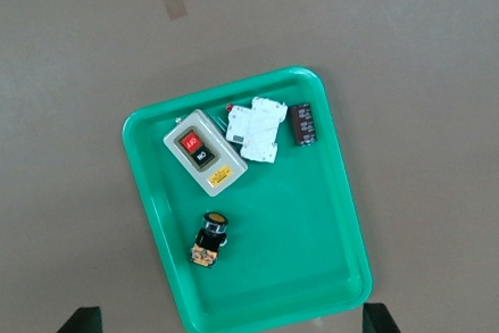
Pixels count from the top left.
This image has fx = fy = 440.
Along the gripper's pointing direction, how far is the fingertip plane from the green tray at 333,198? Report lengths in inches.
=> Around 16.6 in forward.
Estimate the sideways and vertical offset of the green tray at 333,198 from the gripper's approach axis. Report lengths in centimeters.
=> Go 10.4 cm right and 4.3 cm down.
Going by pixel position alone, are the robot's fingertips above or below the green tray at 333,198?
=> In the shot, the robot's fingertips are below the green tray at 333,198.
